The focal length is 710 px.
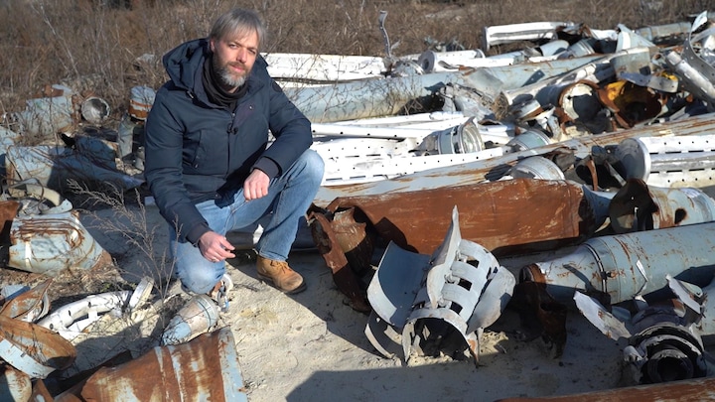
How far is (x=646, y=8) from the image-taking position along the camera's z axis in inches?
332

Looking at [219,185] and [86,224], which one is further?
[86,224]

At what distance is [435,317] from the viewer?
298 cm

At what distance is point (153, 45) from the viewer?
6949 millimetres

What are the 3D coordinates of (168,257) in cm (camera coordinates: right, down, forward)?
(-113, 34, 423)

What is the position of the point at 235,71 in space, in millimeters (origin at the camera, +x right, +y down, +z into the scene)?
(-570, -605, 3334)

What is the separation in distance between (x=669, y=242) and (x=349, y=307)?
62.9 inches

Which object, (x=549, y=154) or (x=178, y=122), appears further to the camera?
(x=549, y=154)

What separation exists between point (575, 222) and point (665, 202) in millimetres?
465

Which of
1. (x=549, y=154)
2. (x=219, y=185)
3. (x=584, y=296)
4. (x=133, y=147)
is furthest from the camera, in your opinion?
(x=133, y=147)

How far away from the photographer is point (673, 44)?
732cm

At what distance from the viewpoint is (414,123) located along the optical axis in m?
5.48

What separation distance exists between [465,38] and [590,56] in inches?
68.9

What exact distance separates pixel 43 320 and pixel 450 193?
7.09 feet

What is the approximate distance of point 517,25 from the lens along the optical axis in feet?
24.4

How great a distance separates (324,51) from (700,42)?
355 cm

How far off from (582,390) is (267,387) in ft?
4.47

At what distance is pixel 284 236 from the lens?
3.75 meters

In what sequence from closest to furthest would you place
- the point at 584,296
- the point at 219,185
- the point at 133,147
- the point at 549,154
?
the point at 584,296
the point at 219,185
the point at 549,154
the point at 133,147

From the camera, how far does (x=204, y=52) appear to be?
3422 millimetres

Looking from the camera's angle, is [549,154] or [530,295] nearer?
[530,295]

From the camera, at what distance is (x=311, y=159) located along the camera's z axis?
3.74 m

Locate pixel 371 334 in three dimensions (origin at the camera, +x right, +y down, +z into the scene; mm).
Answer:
(66, 609, 3256)
